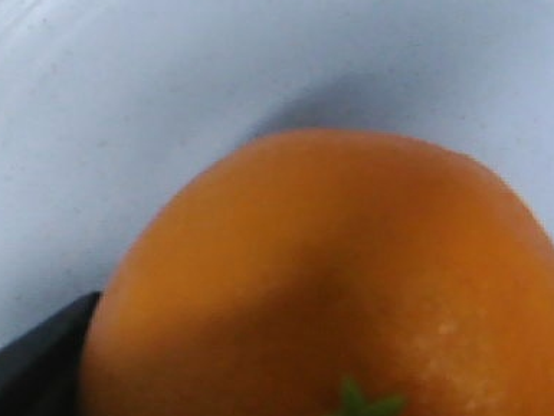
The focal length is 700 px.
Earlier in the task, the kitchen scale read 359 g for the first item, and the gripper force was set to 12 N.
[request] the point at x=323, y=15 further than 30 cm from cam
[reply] no
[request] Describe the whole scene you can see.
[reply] A rounded orange object, which looks like a fruit with a bit of green on it, fills much of the lower part of the view. Behind it is a pale, bluish-grey surface with a soft shadow. Something dark pokes in at the lower left edge.
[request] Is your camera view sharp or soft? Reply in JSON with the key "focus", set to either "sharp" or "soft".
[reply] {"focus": "soft"}
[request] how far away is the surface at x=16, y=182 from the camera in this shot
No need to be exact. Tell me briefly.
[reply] 16 cm.
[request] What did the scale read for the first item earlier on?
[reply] 359 g
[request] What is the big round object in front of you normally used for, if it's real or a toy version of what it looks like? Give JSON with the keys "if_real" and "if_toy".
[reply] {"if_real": "eating", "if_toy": "pretend play"}
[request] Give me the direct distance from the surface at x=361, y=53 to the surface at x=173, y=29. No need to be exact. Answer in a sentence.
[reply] My estimate is 4 cm.
